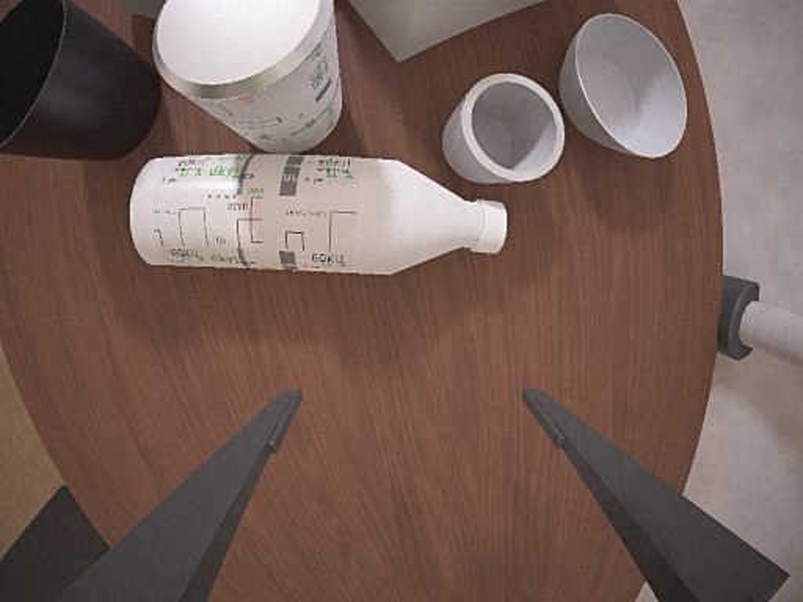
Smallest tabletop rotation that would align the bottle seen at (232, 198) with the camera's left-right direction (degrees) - 5°
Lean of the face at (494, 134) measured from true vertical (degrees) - 90°
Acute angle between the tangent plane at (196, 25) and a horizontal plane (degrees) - 0°
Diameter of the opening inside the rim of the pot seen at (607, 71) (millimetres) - 102 millimetres
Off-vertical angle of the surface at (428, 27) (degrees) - 0°
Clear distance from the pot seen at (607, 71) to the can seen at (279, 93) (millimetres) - 139 millimetres
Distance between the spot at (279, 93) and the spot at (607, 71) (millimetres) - 253 millimetres
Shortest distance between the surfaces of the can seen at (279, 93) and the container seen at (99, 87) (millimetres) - 59 millimetres
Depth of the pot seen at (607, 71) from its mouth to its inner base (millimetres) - 44 millimetres
